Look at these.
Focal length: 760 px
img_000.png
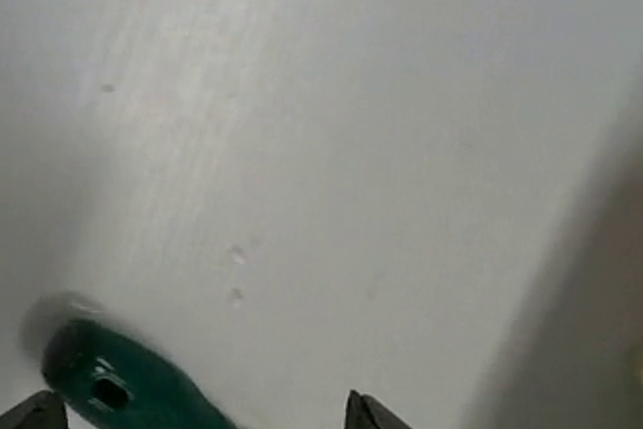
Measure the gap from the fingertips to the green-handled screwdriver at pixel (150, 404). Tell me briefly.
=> My estimate: 0.092 m.
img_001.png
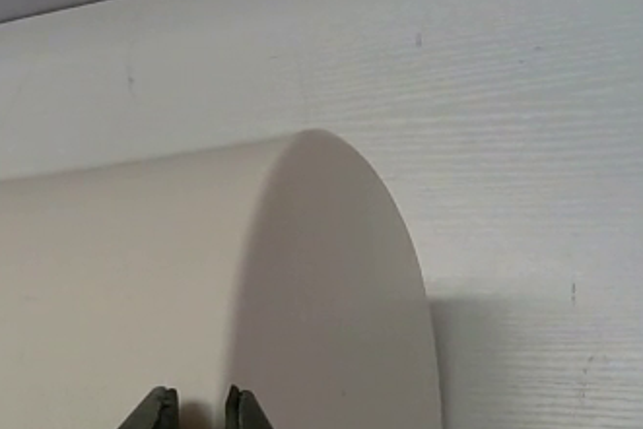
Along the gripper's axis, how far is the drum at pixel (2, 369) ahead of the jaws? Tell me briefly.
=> It's 0.021 m.
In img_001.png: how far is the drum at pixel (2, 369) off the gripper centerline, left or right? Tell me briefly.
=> I'd say 0.048 m left.
